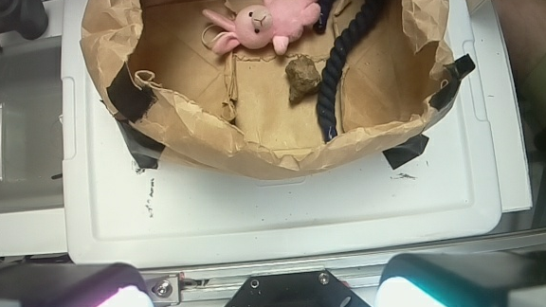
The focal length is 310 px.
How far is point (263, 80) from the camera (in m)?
0.298
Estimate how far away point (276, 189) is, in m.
0.287
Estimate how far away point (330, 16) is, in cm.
30.0
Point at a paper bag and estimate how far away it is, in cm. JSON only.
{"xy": [209, 90], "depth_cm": 29.4}
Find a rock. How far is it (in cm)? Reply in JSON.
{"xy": [303, 79], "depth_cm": 27.0}
